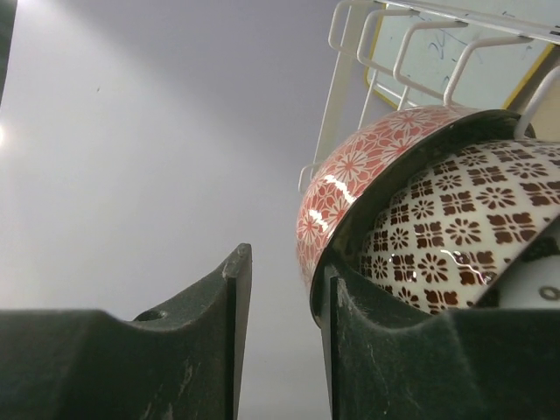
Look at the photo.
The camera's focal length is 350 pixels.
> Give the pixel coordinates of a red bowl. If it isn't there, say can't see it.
(367, 166)
